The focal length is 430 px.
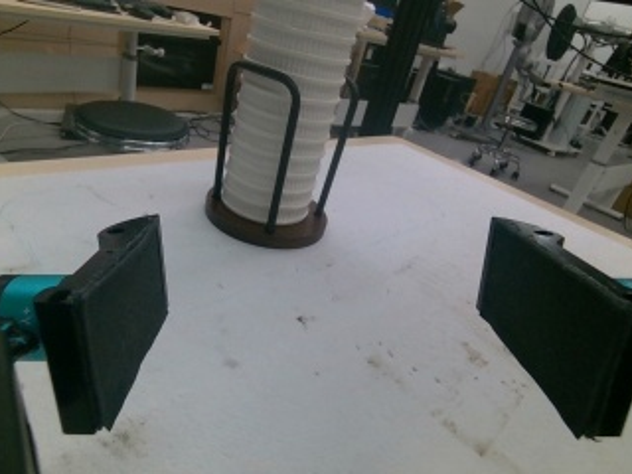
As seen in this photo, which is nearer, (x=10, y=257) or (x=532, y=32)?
(x=10, y=257)

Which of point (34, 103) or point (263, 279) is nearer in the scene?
point (263, 279)

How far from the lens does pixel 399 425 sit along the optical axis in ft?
0.723

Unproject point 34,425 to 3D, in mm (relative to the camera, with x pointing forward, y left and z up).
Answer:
(167, 116, -78)

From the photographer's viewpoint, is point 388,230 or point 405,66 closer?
point 388,230

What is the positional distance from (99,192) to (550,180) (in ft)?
12.196

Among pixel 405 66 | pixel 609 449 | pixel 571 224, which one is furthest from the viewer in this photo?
pixel 405 66

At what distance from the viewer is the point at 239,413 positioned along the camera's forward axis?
0.200 m

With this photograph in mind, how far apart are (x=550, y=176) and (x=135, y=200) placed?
151.78 inches

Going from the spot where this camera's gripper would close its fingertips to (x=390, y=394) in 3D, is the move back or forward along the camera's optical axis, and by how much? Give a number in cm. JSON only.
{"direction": "forward", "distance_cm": 12.3}

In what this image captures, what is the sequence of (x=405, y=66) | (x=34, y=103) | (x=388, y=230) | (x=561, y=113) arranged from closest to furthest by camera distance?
(x=388, y=230)
(x=405, y=66)
(x=34, y=103)
(x=561, y=113)

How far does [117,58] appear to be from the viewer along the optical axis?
1.765 m

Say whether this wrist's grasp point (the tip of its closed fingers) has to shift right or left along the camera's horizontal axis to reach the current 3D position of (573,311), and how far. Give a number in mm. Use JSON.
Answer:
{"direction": "right", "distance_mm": 43}

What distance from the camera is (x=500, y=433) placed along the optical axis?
23.4 centimetres

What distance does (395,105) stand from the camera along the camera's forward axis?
60.26 inches

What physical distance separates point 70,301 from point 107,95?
212.5 cm

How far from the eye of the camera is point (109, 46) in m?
1.866

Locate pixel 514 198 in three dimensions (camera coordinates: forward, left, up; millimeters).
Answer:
(629, -281, 55)

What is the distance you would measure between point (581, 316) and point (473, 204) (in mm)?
510

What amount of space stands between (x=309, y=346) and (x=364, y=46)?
8.154ft

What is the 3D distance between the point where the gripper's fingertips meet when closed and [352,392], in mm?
141

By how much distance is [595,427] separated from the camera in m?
0.073

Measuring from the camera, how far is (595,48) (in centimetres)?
444.7

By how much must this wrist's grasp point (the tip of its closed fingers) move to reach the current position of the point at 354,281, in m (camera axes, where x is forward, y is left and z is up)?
(0.214, -0.027, -0.026)

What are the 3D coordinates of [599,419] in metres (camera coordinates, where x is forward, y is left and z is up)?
(0.072, -0.046, -0.030)

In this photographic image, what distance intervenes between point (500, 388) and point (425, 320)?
0.062 m

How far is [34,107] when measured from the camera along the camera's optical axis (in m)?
2.081
